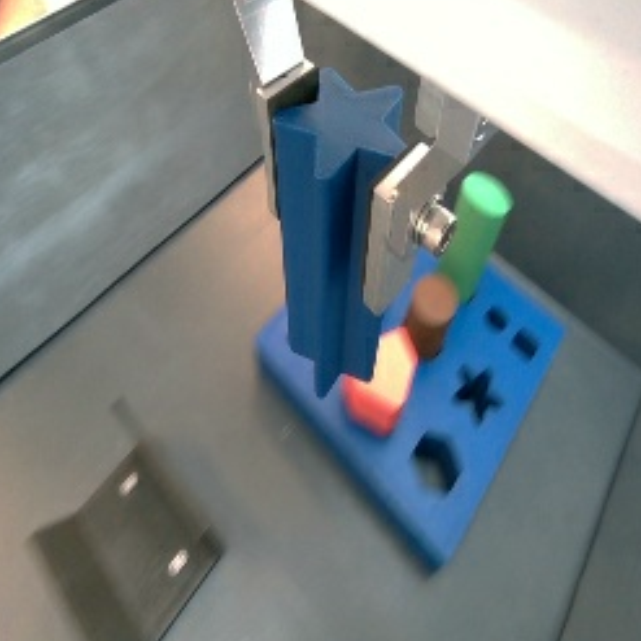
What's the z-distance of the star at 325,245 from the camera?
approx. 0.134 m

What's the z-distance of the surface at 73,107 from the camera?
approx. 0.456 m

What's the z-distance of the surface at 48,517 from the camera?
approx. 0.376 m

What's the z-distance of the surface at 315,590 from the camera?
approx. 0.358 m

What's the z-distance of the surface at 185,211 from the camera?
approx. 0.527 m

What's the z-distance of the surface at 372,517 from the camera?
approx. 0.385 m

